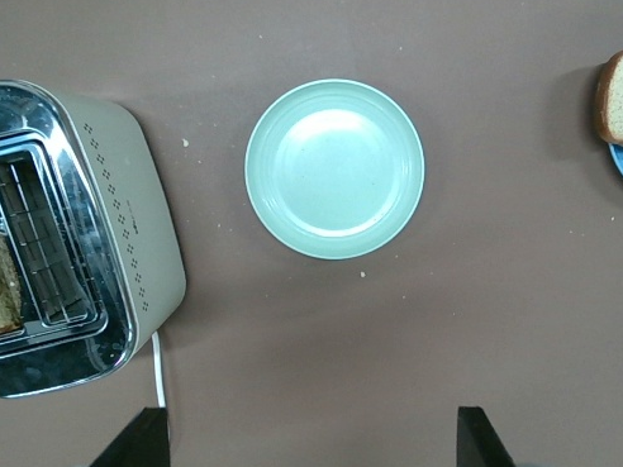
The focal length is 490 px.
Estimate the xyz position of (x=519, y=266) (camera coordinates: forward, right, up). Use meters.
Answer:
(0.584, 0.255, -0.040)

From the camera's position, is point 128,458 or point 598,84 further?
point 598,84

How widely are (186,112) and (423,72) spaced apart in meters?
0.271

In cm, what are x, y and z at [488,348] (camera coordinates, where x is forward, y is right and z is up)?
(60.2, 22.2, -14.5)

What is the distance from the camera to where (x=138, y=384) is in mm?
612

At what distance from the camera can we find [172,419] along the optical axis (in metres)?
0.621

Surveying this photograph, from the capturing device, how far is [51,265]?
419 millimetres

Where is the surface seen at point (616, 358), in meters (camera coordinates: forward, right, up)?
(0.602, 0.392, -0.162)

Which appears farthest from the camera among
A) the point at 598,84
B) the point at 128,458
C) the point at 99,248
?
the point at 598,84

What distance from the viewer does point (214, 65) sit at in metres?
0.550

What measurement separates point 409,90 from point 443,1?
4.07 inches

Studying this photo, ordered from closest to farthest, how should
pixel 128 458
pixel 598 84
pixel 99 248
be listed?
pixel 128 458 < pixel 99 248 < pixel 598 84

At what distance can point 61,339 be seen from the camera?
41.3cm

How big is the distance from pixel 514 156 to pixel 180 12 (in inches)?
16.16

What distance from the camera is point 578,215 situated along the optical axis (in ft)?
1.877

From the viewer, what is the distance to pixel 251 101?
0.556 meters

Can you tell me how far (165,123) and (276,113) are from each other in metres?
0.128

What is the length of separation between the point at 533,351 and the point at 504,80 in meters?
0.336

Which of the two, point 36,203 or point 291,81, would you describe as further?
point 291,81

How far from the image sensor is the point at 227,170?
56.9 cm

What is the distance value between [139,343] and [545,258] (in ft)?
1.520

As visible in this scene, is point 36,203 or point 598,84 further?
point 598,84

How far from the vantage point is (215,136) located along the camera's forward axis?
0.563 meters
